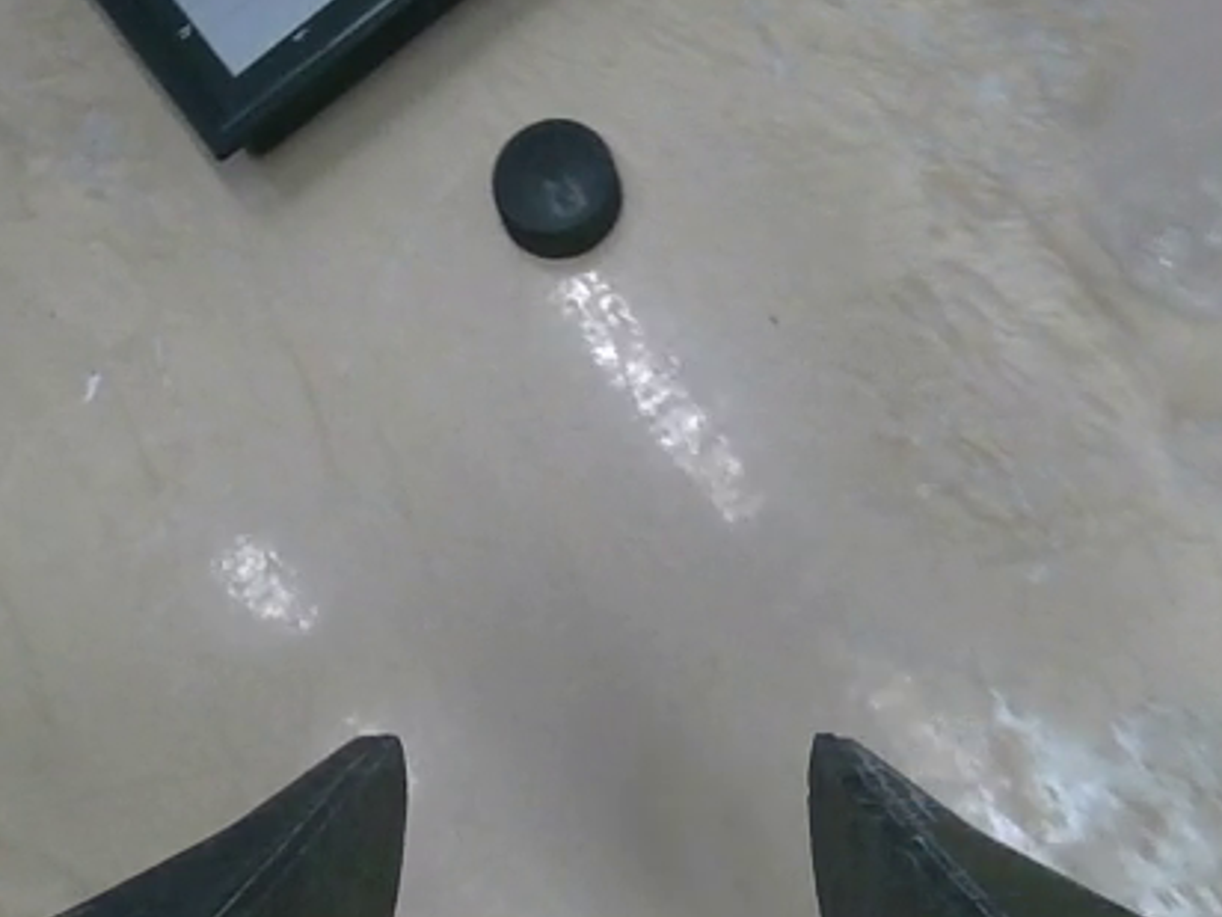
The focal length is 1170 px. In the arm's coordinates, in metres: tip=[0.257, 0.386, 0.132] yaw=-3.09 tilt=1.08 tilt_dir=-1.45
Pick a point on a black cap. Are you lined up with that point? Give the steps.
Black cap: at (553, 182)
Spot straight below the gripper: (673, 800)
Gap right in the image ~ -0.026 m
Gap up in the image ~ 0.142 m
Image right, in the arm's axes = (cos(yaw), sin(yaw)) = (cos(-3.09), sin(-3.09)) = (-0.999, -0.052)
Image up, in the arm's axes = (-sin(yaw), cos(yaw)) = (0.052, -0.999)
Move = gap right * image right + gap up * image up = -0.026 * (-0.999, -0.052) + 0.142 * (0.052, -0.999) = (0.033, -0.141) m
Target = tip + move = (0.257, 0.386) + (0.033, -0.141) = (0.290, 0.245) m
Length of the move = sqrt(0.033**2 + (-0.141)**2) = 0.145 m
Lined up (within 0.02 m)? 0.145 >= 0.02, so no
